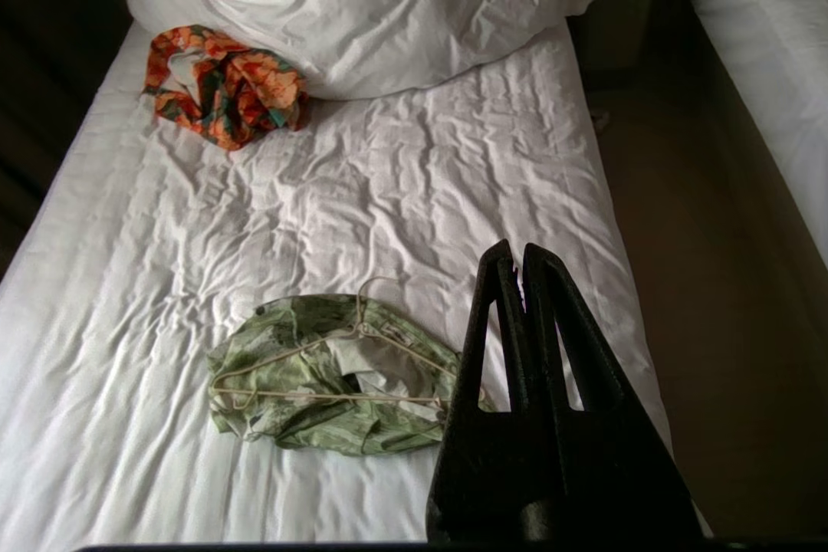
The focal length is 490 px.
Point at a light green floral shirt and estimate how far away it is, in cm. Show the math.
Location: (326, 376)
Endpoints: (322, 449), (340, 294)
Apparent size = sqrt((340 - 322)**2 + (449 - 294)**2) = 156 px
True size ~ 24.9 cm
Distance from the camera = focal length * true size / apparent size = 490 * 24.9 / 156 = 78.2 cm
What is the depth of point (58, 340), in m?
0.850
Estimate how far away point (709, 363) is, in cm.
140.4
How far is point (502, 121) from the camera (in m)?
1.067
